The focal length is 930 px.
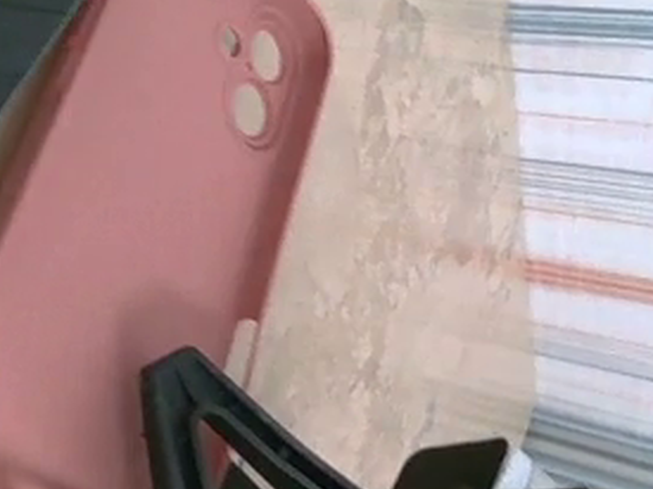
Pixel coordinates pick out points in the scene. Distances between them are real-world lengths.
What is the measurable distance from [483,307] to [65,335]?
0.481m

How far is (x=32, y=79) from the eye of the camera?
187mm

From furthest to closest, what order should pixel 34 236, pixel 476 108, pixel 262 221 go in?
pixel 476 108, pixel 262 221, pixel 34 236

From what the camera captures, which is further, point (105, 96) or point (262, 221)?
point (262, 221)

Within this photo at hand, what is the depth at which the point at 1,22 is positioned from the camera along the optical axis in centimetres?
16.7

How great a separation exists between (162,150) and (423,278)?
0.961ft

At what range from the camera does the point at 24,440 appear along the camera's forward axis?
187 millimetres

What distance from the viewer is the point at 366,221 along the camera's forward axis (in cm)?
40.1

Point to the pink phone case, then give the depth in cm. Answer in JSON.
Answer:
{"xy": [134, 224], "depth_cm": 21.4}

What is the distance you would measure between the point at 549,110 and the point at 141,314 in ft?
1.461

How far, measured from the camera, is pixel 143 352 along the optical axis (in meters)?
0.217

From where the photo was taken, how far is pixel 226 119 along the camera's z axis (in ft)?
0.793

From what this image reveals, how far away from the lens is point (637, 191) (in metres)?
0.650

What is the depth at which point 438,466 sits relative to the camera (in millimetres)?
269

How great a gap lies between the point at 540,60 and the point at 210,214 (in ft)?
1.272

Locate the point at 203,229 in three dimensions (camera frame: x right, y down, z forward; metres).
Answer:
(-0.032, -0.004, 0.235)

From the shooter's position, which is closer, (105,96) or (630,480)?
(105,96)

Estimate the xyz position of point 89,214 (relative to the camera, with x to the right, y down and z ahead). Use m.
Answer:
(-0.053, -0.007, 0.202)
